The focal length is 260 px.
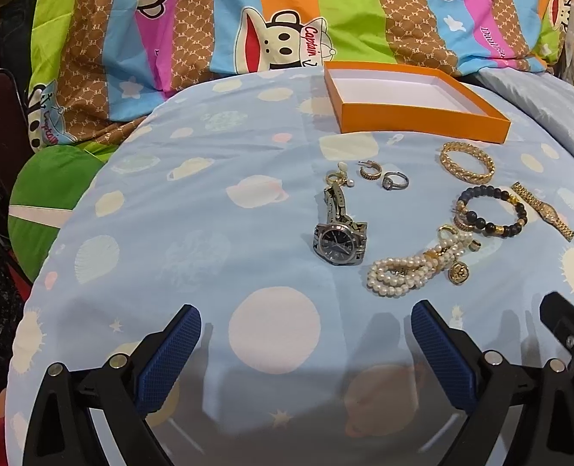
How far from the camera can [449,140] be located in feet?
0.729

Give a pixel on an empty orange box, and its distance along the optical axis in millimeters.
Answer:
(415,97), 308 millimeters

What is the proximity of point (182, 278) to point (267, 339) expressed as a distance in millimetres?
66

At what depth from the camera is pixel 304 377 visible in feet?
0.357

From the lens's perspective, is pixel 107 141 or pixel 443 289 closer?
pixel 443 289

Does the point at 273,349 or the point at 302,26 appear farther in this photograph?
the point at 302,26

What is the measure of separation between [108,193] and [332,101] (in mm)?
273

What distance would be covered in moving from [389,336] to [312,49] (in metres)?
0.555

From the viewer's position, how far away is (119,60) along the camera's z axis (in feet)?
1.310

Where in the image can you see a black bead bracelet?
[492, 211]

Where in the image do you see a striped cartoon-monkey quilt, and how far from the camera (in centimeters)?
(304,14), 42.6 centimeters

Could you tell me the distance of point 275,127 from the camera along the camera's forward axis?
264mm

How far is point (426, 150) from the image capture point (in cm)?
21.2

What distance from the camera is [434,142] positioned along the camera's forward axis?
8.66 inches

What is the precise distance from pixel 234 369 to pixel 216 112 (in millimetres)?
303

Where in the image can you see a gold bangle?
(467,162)

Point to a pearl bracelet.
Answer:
[411,271]

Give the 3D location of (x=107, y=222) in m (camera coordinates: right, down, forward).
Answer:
(-0.160, -0.009, 0.195)

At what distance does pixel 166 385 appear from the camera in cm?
7.6

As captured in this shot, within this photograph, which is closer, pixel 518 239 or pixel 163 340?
pixel 163 340

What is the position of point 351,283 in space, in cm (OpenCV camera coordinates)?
(3.5, 2.8, 13.9)

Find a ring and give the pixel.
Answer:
(394, 181)

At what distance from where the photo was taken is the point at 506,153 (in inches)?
8.23
